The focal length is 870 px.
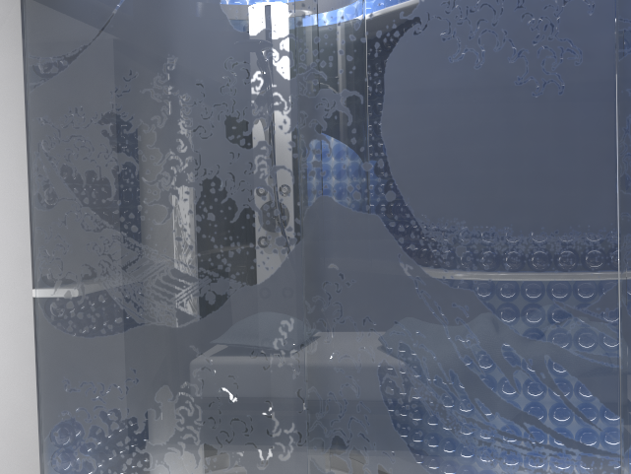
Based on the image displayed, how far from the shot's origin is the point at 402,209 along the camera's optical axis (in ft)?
9.91

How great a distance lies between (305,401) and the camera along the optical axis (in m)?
3.11

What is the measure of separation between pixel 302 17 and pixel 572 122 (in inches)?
38.9

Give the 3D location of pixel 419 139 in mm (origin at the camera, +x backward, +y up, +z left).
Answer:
(-3001, 335, -358)

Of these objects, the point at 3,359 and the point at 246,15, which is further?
the point at 3,359

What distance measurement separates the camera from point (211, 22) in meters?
3.12

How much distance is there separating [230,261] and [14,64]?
1108 millimetres

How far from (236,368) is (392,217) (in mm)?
785

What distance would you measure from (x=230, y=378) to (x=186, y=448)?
0.31 metres

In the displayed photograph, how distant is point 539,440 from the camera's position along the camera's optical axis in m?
2.99

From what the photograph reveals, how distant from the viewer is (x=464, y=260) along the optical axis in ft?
9.83

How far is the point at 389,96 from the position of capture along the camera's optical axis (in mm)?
3012

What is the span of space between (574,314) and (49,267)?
1.90 m

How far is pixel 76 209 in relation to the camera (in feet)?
10.6

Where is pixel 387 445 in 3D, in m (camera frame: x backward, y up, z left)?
(-3.07, -0.73, -0.25)

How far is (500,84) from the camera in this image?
295cm

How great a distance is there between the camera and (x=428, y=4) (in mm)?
2977

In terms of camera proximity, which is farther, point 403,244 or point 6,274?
point 6,274

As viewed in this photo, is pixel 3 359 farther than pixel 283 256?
Yes

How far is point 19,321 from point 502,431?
183cm

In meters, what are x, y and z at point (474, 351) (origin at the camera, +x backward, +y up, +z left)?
(-3.01, -0.39, -0.55)
